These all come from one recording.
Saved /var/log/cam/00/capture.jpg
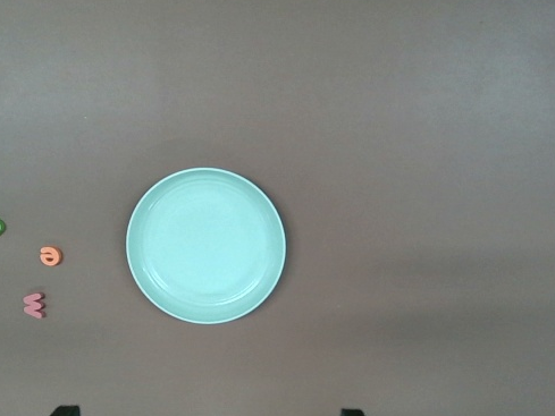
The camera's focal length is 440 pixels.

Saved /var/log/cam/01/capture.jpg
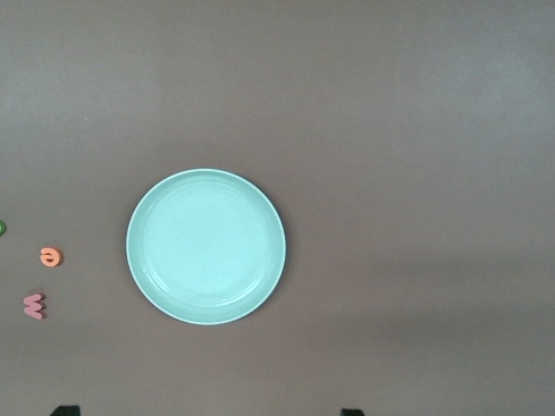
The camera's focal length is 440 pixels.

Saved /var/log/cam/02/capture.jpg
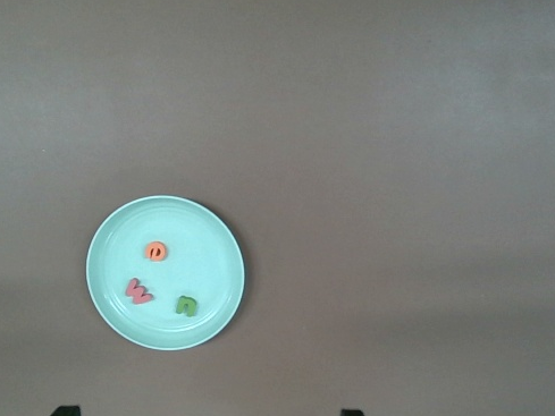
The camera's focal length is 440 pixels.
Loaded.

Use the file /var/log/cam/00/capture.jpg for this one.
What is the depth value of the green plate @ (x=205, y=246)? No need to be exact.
The green plate @ (x=205, y=246) sits about 22 in away.
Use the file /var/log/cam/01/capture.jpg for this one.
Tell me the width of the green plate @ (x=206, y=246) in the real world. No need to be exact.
8 in wide.
